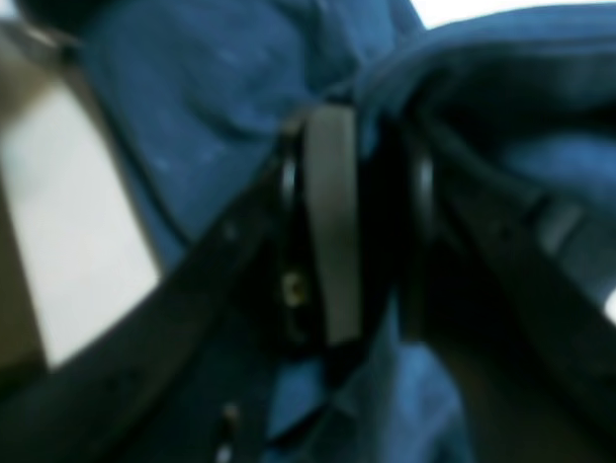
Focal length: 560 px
Q1. So how far away from us is pixel 77,245 in this picture?
A1. 25.6 centimetres.

Q2. Tell me if pixel 89,47 is beyond 49 centimetres from the camera. True or false?
A2. False.

Q3. camera to pixel 225,139 distance pls
A3. 22.6 centimetres.

